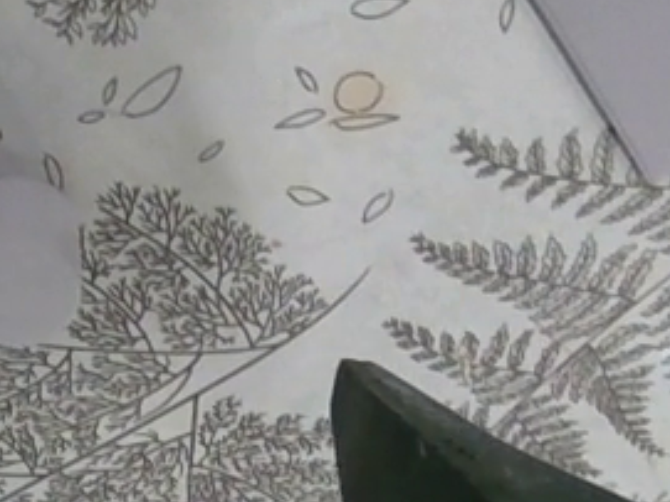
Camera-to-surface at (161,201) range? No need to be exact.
174 millimetres, roughly.
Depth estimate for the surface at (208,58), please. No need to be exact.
About 162 millimetres from the camera.
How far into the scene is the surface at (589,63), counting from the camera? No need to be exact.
It's 177 millimetres away.
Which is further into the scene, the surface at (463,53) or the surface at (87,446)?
The surface at (87,446) lies farther out.
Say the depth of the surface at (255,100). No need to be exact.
Looks like 168 millimetres.
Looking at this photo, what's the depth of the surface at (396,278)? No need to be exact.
Its depth is about 192 millimetres.
